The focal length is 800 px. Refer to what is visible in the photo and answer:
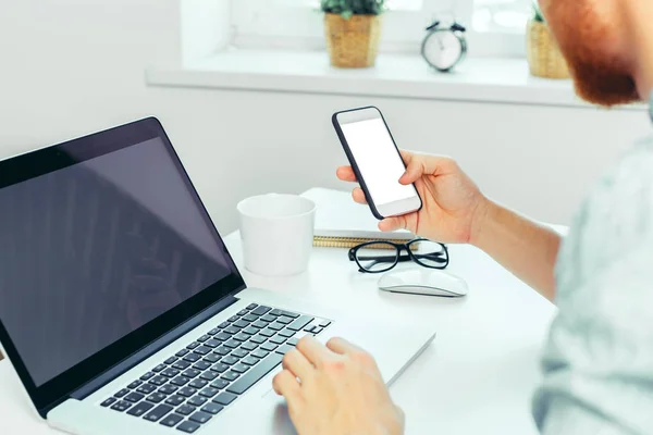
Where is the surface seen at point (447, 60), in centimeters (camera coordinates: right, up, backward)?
(25, 33, -167)

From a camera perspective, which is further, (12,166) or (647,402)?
(12,166)

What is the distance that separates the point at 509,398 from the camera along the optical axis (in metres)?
0.76

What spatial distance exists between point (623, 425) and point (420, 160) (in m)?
0.63

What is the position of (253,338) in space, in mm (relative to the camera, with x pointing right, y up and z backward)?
(-75, -124, -811)

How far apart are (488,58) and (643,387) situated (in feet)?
4.93

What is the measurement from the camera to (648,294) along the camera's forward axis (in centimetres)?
42

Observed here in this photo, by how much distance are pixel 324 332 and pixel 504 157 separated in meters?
0.90

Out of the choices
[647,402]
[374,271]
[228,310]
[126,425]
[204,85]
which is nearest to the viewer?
[647,402]

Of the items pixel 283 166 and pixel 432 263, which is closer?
pixel 432 263

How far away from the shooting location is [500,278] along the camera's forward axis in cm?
104

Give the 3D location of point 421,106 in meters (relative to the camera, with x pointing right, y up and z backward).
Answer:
(0.19, 0.23, -1.62)

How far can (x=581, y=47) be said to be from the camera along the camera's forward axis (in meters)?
0.67

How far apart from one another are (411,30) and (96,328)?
129 centimetres

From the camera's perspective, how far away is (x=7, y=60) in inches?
69.0

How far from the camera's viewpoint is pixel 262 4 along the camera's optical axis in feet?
6.13

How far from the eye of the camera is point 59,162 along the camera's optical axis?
30.8 inches

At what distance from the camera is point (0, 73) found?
1.76 meters

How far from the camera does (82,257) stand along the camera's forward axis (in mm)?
771

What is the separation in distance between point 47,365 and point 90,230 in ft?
0.49

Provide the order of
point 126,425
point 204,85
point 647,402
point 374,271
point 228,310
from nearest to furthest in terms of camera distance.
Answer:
point 647,402 → point 126,425 → point 228,310 → point 374,271 → point 204,85

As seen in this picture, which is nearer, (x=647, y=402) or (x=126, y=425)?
(x=647, y=402)

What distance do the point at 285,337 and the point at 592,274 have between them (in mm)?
427
